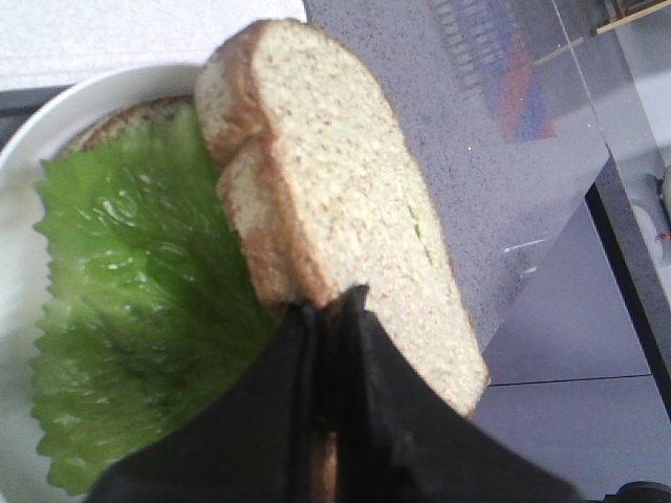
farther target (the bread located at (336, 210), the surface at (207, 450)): the bread located at (336, 210)
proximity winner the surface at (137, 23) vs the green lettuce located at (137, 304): the green lettuce located at (137, 304)
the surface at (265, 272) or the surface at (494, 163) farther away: the surface at (494, 163)
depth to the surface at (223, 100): 0.12 m
